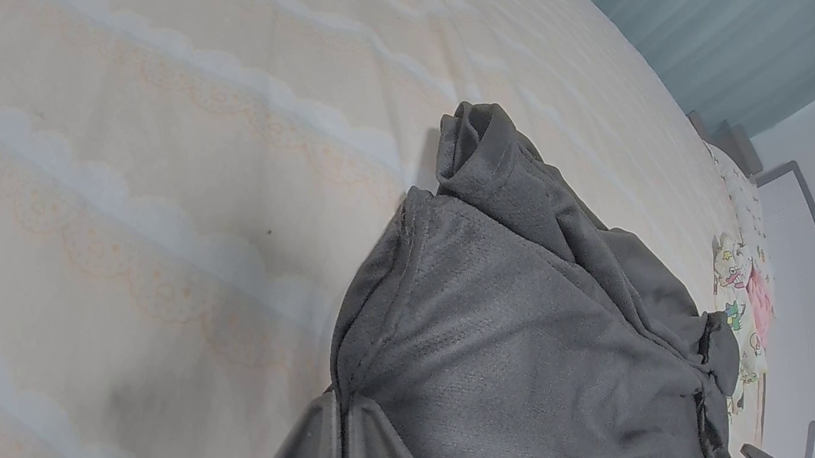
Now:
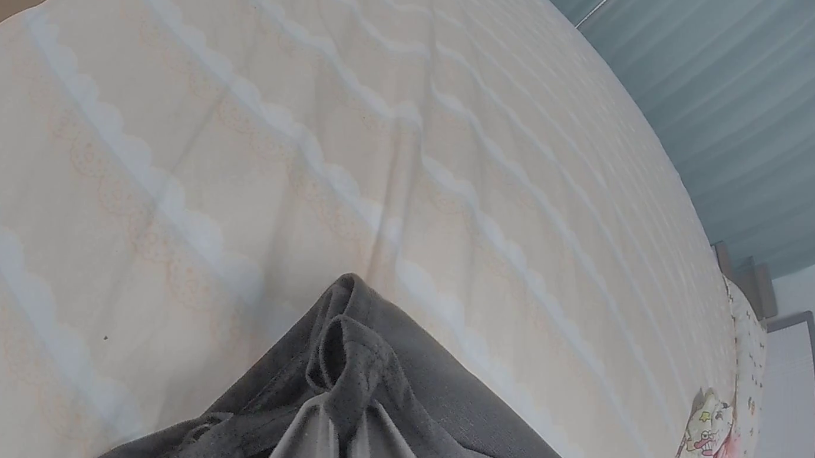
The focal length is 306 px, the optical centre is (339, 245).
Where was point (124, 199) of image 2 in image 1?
[229, 100]
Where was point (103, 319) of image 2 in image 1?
[259, 214]
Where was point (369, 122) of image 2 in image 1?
[406, 20]
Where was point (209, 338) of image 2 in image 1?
[373, 205]
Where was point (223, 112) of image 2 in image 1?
[284, 21]
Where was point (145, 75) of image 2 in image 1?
[190, 1]
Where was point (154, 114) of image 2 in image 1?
[219, 29]
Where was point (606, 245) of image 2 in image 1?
[608, 108]
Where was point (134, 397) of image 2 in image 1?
[325, 285]
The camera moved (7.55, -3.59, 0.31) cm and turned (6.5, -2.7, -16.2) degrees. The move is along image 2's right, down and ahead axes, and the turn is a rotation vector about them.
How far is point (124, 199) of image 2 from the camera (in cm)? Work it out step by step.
In image 1: (229, 100)
Lens distortion: too large to triangulate
Estimated depth ~ 12.3 cm
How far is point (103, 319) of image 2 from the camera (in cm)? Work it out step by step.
In image 1: (259, 214)
Lens distortion: too large to triangulate
Estimated depth ~ 10.4 cm
